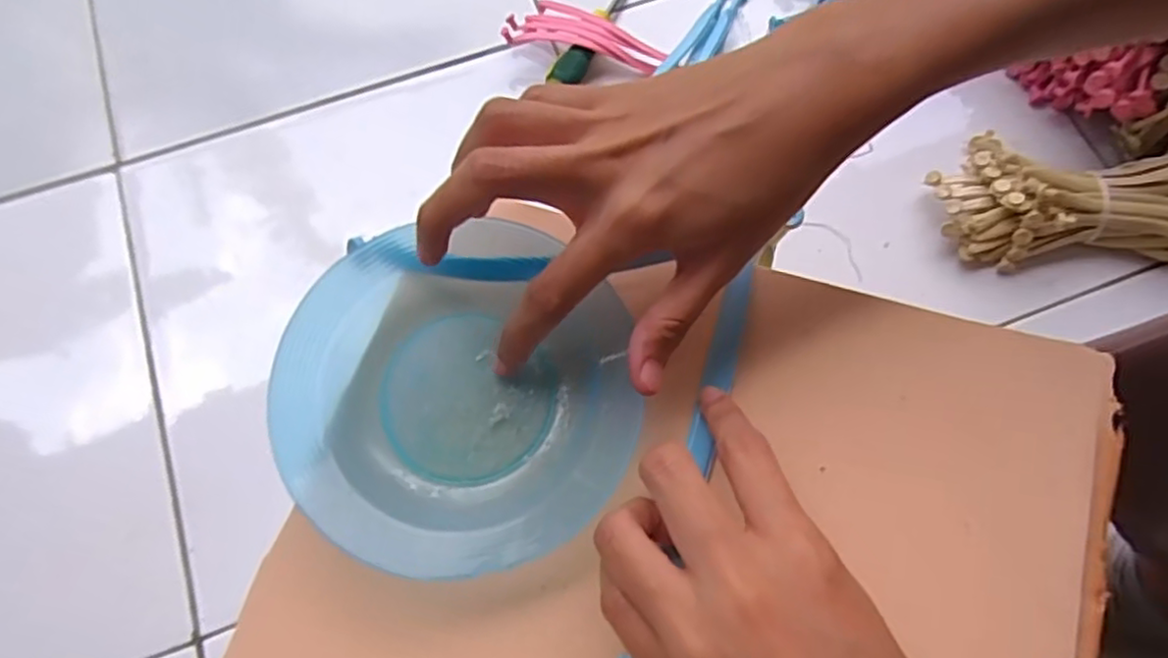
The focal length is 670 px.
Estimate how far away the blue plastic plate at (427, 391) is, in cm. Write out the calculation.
Edge pixels: (268, 402), (644, 405)
Physical span ≈ 14.1 cm
Apparent span = sqrt((644 - 268)^2 + (405 - 402)^2) = 376 px
Distance = focal length * physical span / apparent span = 670 * 14.1 / 376 = 25.1 cm
